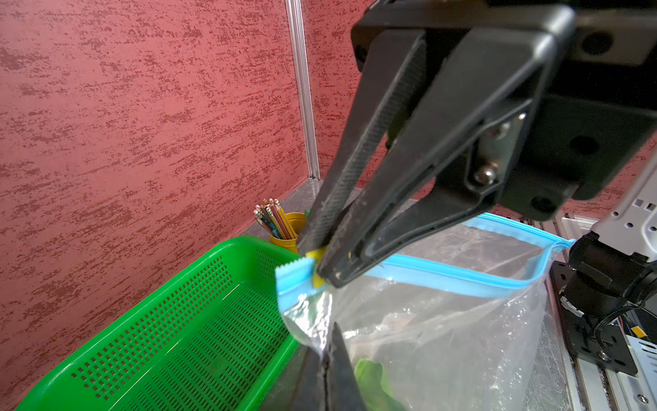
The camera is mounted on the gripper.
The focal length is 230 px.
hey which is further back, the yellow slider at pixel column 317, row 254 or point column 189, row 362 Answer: That would be point column 189, row 362.
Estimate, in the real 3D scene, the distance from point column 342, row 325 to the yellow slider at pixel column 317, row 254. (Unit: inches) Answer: That's roughly 6.1 in.
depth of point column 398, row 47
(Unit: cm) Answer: 7.5 cm from the camera.
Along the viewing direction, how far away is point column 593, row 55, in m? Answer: The camera is 0.060 m from point column 593, row 55.
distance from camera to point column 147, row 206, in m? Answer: Looks like 0.485 m.
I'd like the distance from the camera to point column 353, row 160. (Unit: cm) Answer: 7.6 cm, roughly.
